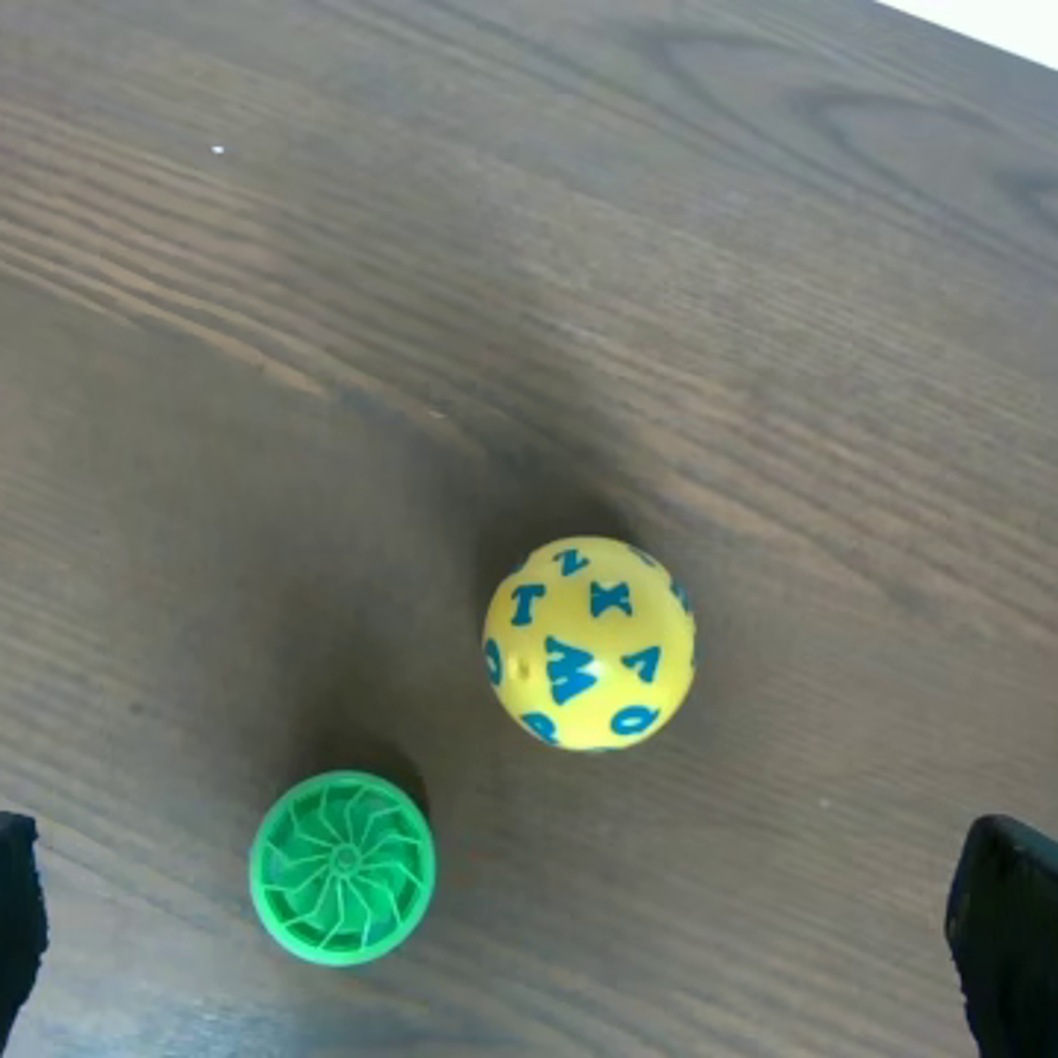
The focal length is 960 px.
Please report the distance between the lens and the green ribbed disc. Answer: 0.262m
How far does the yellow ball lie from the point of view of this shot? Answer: 0.264m
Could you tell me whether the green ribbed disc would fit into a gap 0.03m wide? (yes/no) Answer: no
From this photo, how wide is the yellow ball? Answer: 0.060m
